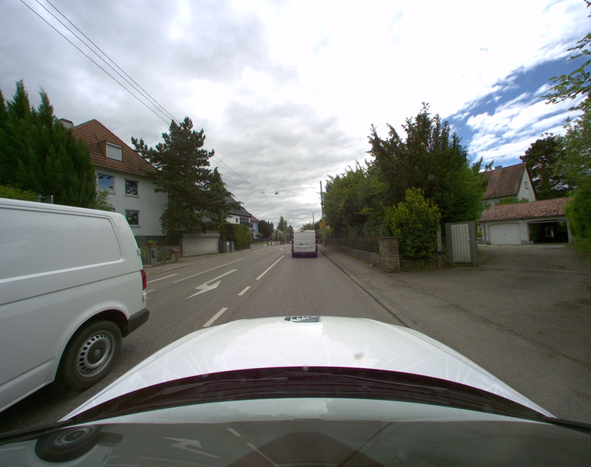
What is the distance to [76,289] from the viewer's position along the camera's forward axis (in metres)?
2.20

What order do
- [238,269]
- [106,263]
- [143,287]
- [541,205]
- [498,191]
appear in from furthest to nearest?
[498,191], [541,205], [238,269], [143,287], [106,263]

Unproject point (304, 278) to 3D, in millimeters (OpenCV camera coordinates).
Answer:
(172, 1623, 7836)

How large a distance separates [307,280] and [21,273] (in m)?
6.55

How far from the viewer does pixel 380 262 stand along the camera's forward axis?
348 inches

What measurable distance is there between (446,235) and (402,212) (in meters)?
2.67

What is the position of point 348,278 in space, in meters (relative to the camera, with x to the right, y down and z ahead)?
(1.71, 1.60, 7.78)

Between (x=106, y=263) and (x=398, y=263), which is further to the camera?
(x=398, y=263)

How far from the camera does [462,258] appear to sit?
9081 mm

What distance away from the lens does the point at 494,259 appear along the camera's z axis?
10.2 meters

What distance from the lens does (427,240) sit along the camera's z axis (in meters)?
8.11

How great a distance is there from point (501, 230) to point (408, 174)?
21.7 meters

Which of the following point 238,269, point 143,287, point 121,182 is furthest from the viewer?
point 121,182

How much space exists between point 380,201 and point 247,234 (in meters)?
26.4

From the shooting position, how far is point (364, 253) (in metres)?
11.0

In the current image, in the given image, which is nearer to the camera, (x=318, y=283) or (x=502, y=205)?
(x=318, y=283)

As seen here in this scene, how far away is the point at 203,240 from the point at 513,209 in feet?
110

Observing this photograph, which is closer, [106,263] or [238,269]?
[106,263]

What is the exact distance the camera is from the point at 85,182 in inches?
399

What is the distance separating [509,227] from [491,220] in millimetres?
1596

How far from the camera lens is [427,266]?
8371 millimetres

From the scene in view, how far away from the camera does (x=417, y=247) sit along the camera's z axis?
8.20 metres

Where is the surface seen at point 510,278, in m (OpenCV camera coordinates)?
(6.00, 1.30, 6.30)
